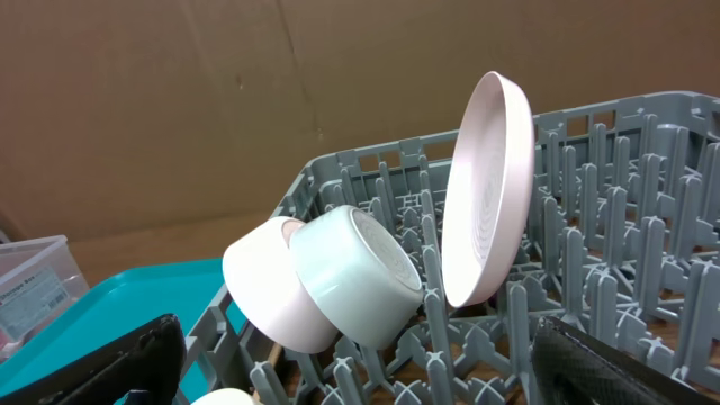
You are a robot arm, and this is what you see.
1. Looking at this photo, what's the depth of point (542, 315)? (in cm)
around 28.0 cm
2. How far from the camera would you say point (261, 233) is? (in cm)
around 28.9 cm
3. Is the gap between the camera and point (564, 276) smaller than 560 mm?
yes
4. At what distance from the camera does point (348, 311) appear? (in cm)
around 24.3 cm
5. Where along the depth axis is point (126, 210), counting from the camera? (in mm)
around 733 mm
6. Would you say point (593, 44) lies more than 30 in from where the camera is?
no
